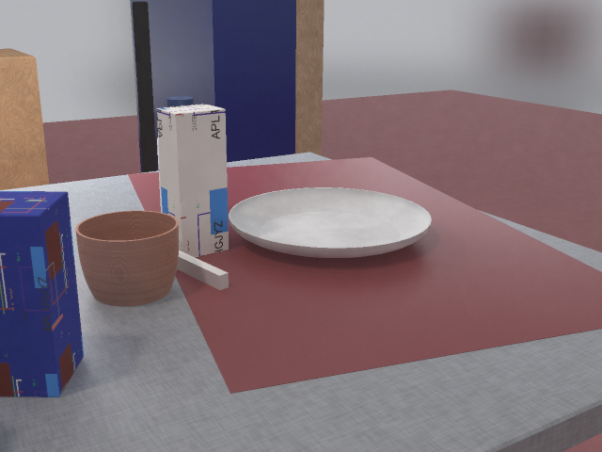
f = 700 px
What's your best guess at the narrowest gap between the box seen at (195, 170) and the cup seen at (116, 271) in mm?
40
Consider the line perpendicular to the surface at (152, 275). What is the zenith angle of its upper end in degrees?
82
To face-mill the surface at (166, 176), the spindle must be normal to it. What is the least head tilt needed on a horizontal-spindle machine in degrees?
0
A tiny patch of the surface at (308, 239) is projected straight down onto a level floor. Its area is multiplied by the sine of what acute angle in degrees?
90
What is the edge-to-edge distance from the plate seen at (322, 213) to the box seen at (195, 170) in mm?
8
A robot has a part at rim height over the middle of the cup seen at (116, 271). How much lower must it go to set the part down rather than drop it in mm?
60
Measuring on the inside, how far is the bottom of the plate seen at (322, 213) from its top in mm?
23
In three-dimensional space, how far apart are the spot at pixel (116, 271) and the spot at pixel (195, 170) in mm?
155
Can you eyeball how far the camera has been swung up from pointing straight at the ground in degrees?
72
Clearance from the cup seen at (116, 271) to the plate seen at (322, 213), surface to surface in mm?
94
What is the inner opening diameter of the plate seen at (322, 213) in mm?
230
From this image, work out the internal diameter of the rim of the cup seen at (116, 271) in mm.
87
